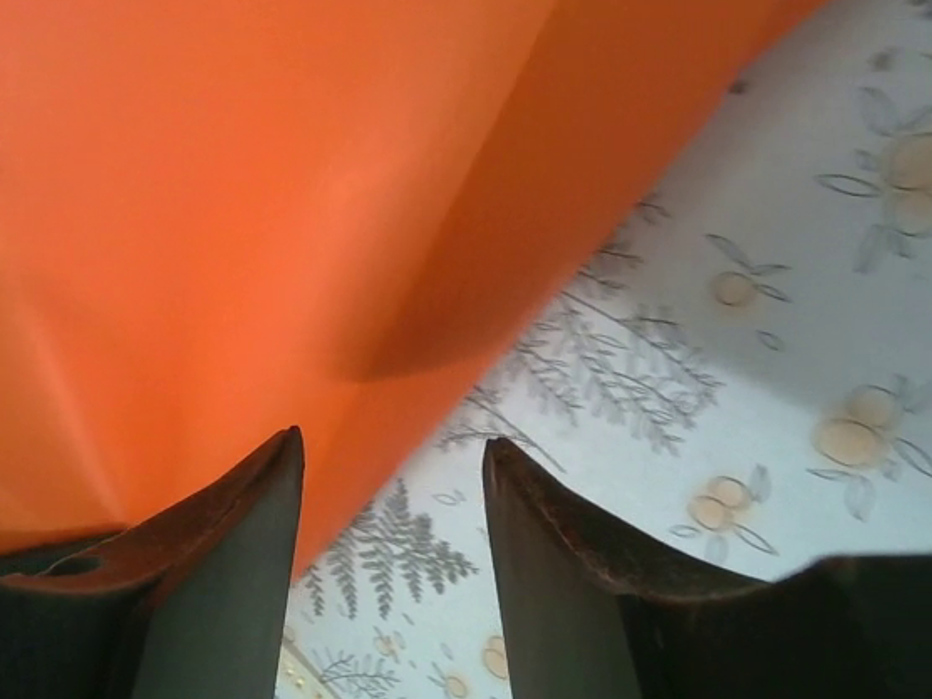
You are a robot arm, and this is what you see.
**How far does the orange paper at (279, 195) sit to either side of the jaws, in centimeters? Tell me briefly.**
3.6 cm left, approximately.

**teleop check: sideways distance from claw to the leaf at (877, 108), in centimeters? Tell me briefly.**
Just about 9.8 cm right.

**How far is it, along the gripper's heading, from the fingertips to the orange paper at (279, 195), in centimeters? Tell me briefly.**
9.1 cm in the pointing direction.

